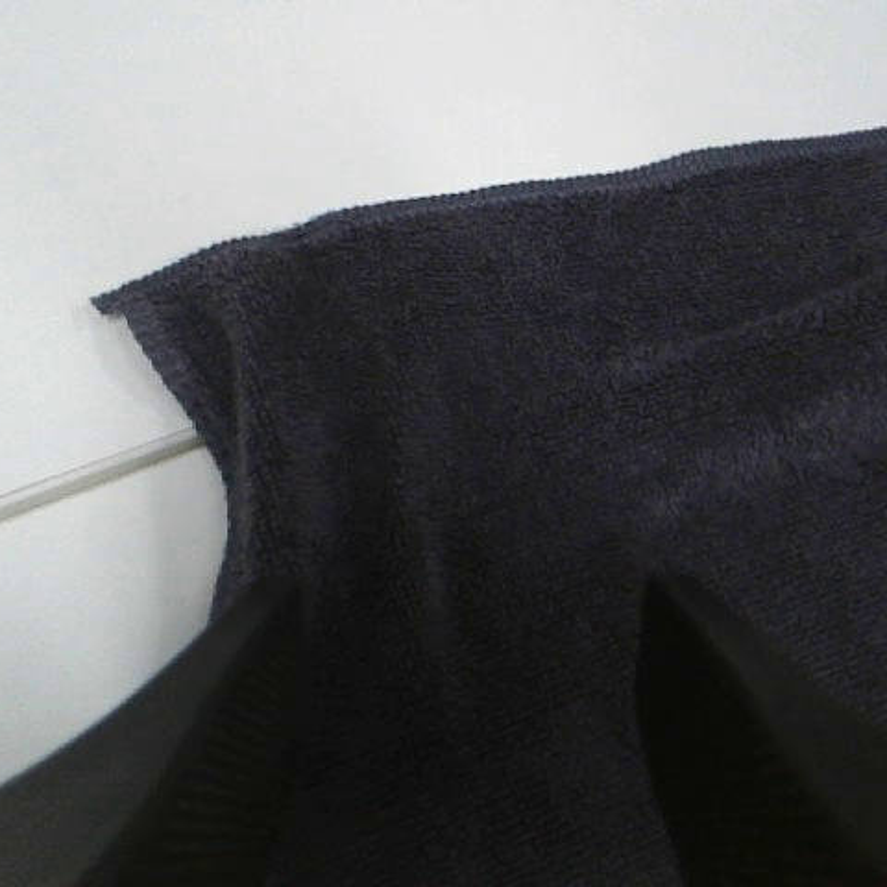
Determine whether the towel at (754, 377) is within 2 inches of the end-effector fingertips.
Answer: No.
